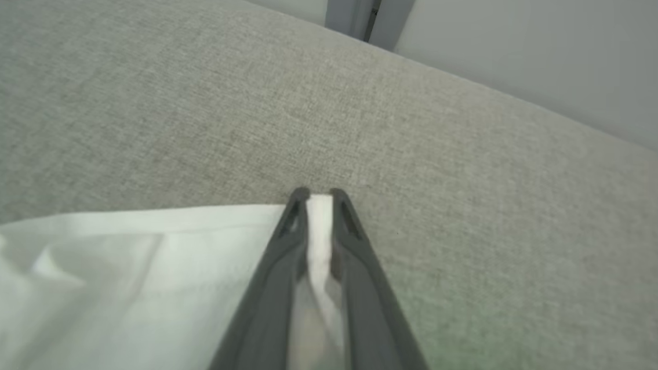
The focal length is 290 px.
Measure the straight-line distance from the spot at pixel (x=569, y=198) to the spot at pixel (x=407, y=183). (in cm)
roughly 8.3cm
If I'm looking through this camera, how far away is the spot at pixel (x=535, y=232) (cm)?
Around 11.8cm.
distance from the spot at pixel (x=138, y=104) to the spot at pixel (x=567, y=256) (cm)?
I get 18.1cm.
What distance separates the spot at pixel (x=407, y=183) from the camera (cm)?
It's roughly 11.5cm from the lens.
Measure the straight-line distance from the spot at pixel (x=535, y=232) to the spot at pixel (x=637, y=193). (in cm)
8.4cm
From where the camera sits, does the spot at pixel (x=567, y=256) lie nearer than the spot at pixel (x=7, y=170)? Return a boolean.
false
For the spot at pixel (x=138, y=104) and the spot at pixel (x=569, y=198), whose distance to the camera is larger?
It would be the spot at pixel (x=569, y=198).
